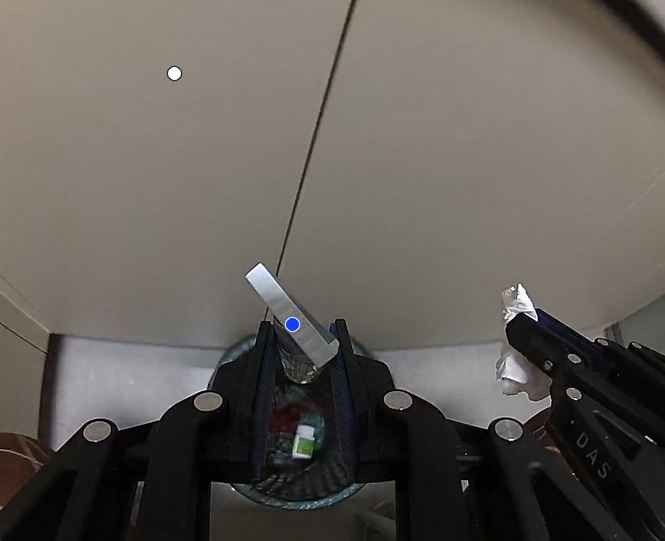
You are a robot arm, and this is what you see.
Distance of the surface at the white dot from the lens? 164 mm
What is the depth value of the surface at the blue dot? 120 mm
